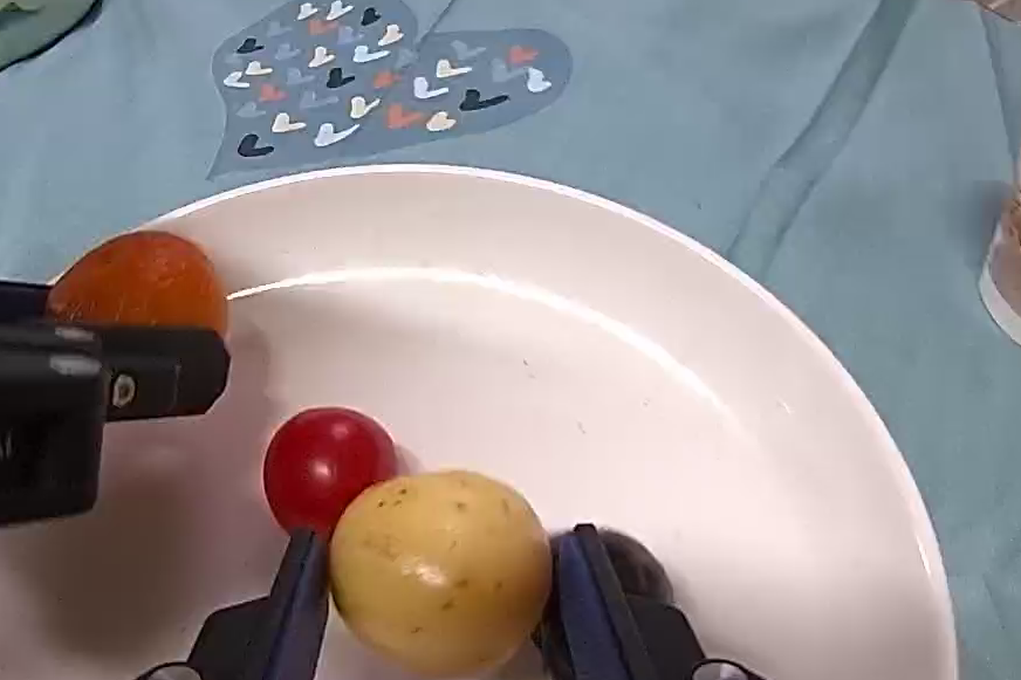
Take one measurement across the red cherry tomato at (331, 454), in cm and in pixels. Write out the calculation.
Actual size ≈ 3.0 cm
Edges: (271, 510), (371, 419)
Apparent size = √((371 − 271)² + (510 − 419)²) = 135 px
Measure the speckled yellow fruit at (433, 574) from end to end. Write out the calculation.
Actual size ≈ 3.5 cm
Edges: (330, 574), (550, 574)
Apparent size = 550 − 330 = 220 px
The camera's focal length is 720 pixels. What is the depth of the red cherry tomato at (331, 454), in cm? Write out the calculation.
Depth = focal length × actual size ÷ apparent size = 720 × 3.0 ÷ 135 = 16.0 cm
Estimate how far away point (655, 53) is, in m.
0.287
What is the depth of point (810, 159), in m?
0.242
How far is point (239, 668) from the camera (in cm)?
7.9
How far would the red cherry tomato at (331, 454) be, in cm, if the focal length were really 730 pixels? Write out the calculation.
Depth = focal length × actual size ÷ apparent size = 730 × 3.0 ÷ 135 = 16.2 cm
